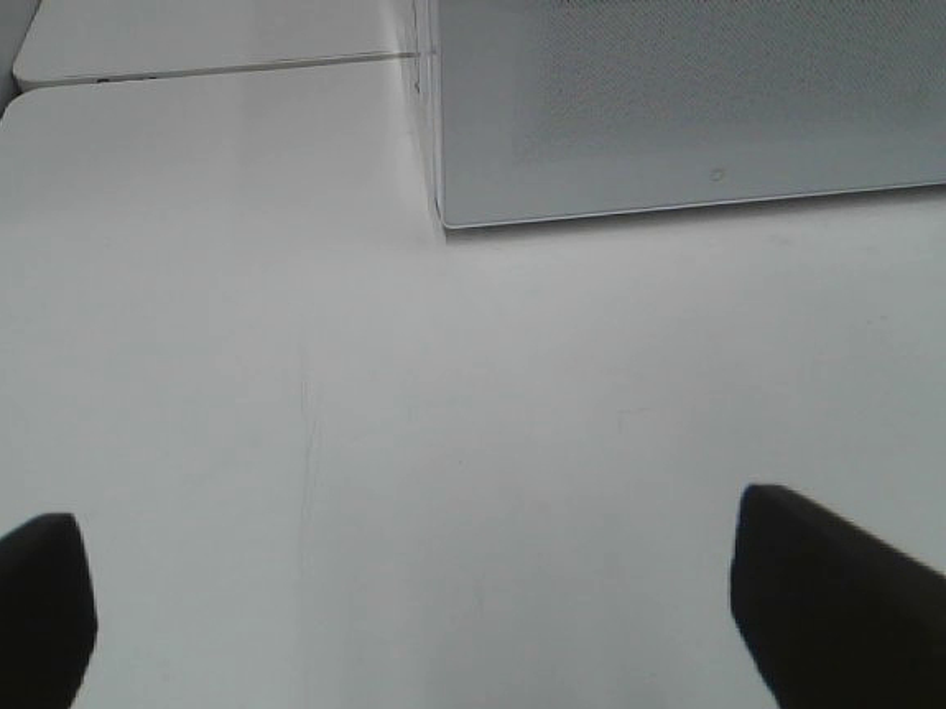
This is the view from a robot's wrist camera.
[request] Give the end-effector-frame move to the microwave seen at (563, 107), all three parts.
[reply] Right 3.5 inches, up 1.6 inches, forward 15.2 inches
